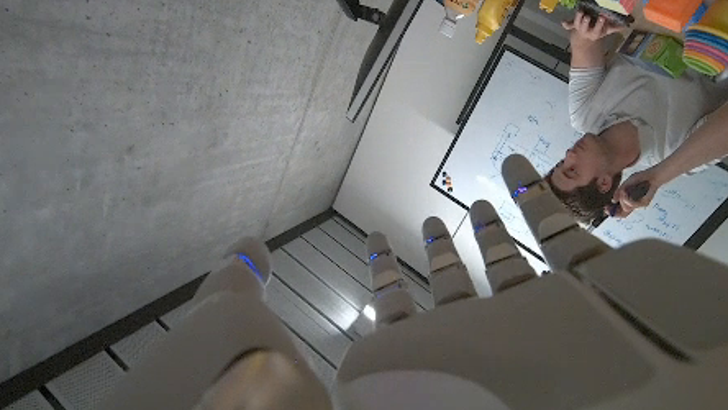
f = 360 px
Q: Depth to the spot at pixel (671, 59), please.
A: Around 79.3 centimeters.
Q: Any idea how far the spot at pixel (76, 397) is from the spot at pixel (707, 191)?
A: Around 260.3 centimeters.
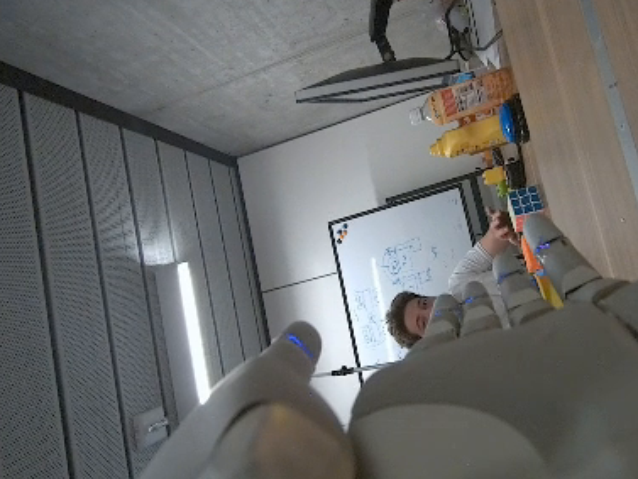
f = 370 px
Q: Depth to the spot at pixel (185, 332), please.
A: Around 185.8 centimeters.
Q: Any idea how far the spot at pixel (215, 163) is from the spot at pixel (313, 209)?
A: Around 64.7 centimeters.
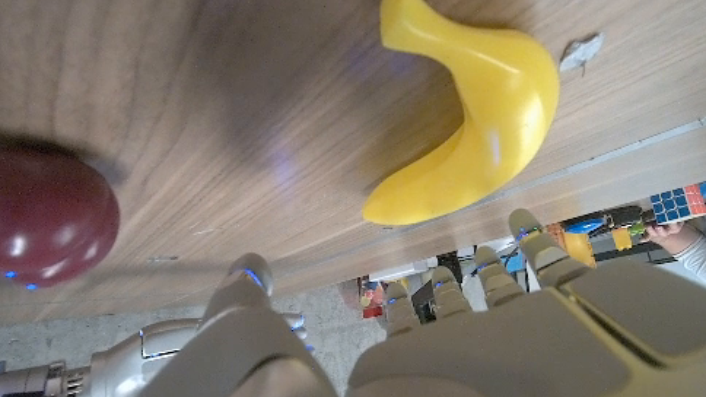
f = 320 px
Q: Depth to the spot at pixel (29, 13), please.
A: Around 9.9 centimeters.
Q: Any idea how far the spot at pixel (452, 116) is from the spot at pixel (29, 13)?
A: Around 15.1 centimeters.
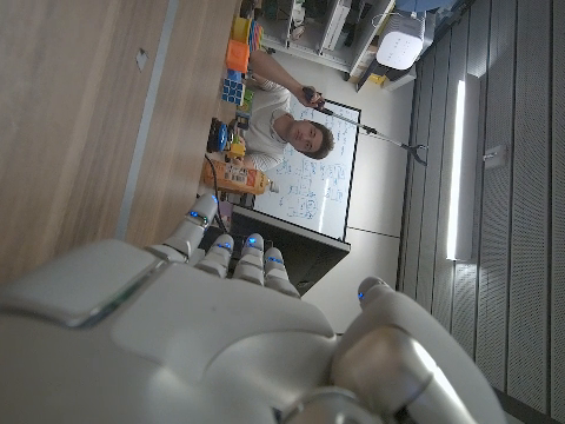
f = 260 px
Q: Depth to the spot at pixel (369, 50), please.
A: Around 212.5 centimeters.
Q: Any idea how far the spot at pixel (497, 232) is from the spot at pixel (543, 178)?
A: Around 35.1 centimeters.
